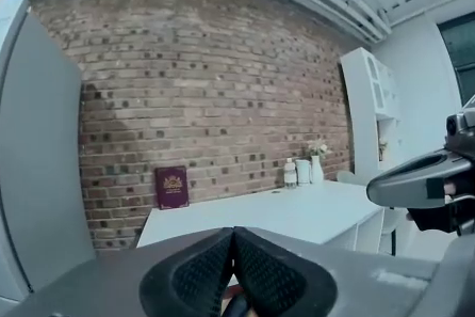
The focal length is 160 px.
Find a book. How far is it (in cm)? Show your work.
Location: (169, 178)
Opposite edges: (155, 189), (186, 186)
Span in the image = sqrt((186 - 155)^2 + (189 - 186)^2) = 31 px
Actual span: about 16.2 cm
Distance = focal length * actual span / span in the image = 160 * 16.2 / 31 = 83.6 cm
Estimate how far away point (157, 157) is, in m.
0.821
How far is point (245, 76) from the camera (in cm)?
104.2
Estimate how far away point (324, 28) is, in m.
1.459
